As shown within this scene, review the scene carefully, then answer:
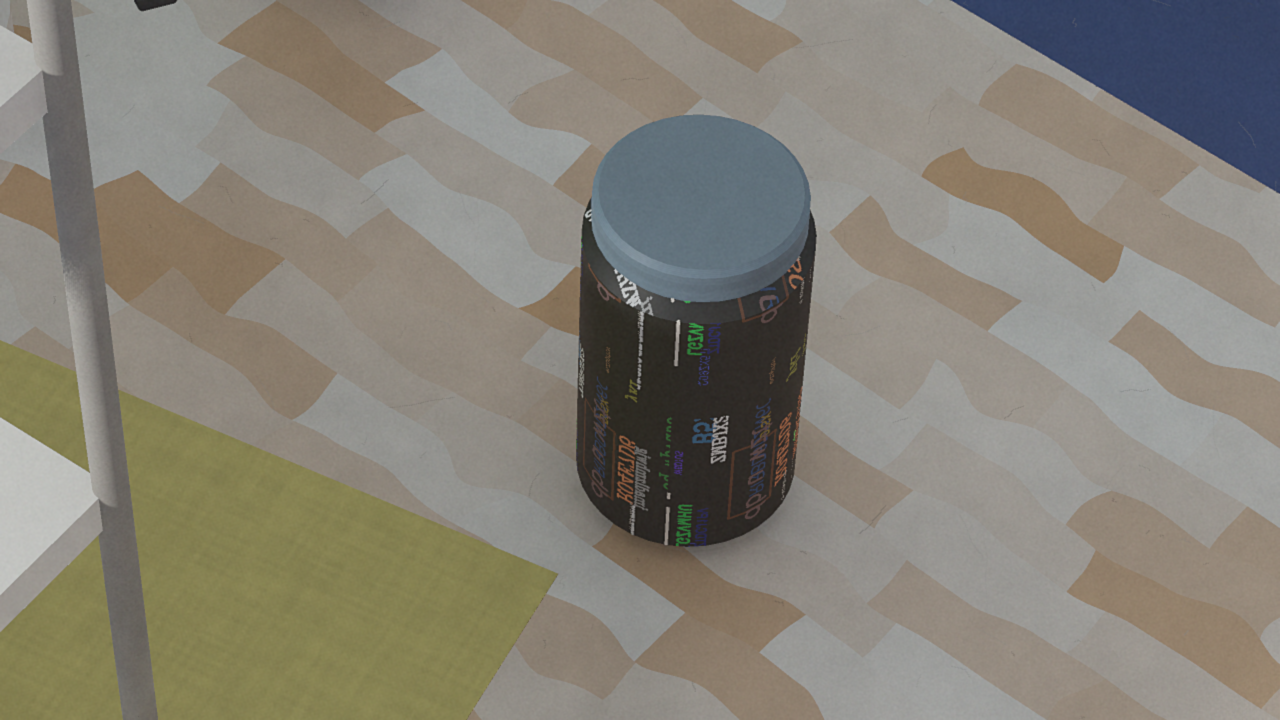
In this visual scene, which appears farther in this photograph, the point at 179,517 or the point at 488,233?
the point at 488,233

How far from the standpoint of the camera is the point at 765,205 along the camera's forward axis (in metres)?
1.205

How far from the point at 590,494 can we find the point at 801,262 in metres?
0.131

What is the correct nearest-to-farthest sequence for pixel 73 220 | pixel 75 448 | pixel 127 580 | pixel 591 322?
pixel 73 220 → pixel 127 580 → pixel 591 322 → pixel 75 448

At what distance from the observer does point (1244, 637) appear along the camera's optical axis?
4.200 feet

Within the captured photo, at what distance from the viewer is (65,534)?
1.065 m

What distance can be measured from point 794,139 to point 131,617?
1.284ft

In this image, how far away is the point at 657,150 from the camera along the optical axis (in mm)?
1218

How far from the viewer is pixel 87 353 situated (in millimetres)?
1021

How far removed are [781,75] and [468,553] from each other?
24.5 cm

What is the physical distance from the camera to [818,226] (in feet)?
4.552

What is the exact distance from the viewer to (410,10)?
1449 millimetres

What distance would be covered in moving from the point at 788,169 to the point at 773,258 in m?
0.036

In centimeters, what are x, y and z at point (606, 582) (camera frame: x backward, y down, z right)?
(-128.7, 7.3, -1.1)

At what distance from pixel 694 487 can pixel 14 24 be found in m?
0.344

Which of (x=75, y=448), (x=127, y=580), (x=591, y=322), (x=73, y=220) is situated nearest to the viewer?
(x=73, y=220)

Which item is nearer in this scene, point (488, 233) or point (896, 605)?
point (896, 605)

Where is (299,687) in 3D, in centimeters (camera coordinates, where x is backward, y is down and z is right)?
(-125.7, 10.5, -10.9)

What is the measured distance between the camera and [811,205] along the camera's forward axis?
4.572 feet

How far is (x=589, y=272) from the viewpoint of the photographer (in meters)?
1.217

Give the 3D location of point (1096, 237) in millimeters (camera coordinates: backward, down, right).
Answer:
(-1388, -43, 162)

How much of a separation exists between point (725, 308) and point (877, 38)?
274 millimetres

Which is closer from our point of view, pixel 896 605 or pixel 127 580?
pixel 127 580
